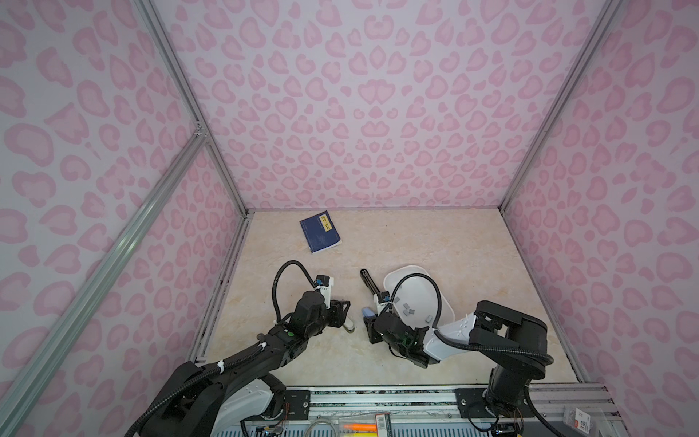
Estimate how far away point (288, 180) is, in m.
1.149
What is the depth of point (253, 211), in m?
1.246
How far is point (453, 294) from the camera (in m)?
0.968
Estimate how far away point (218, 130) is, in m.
0.972
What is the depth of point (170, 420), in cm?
42.2
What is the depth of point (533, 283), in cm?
103.9
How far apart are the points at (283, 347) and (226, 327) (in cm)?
41.8
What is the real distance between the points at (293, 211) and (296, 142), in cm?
33.8
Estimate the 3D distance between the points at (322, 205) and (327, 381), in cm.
72.9
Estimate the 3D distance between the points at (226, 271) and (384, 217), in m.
0.689
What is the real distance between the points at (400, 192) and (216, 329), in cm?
87.6
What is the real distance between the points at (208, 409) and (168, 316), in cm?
52.4
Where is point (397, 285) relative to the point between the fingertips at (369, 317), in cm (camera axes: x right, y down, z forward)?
7.9, -12.7, -10.3
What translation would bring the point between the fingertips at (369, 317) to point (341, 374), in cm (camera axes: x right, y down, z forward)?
-8.5, 14.0, -9.2
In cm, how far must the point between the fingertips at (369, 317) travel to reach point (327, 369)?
20.1
